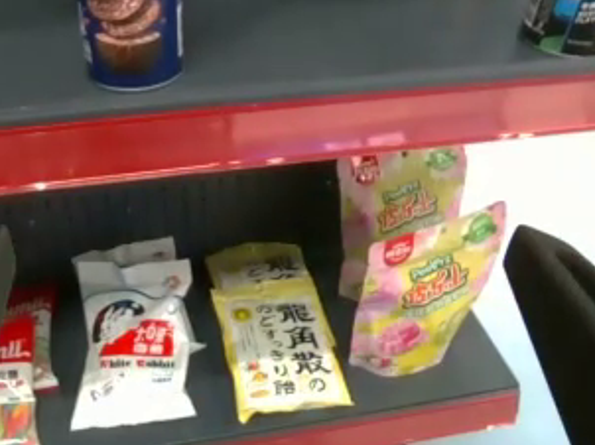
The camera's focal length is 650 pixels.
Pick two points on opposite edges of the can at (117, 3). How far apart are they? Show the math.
True size ≈ 6.2 cm
Edge pixels: (77, 5), (179, 1)
Size in pixels = √((179 − 77)² + (5 − 1)²) = 102 px
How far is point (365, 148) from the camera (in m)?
0.432
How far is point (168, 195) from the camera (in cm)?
85.5
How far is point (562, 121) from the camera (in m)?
0.447
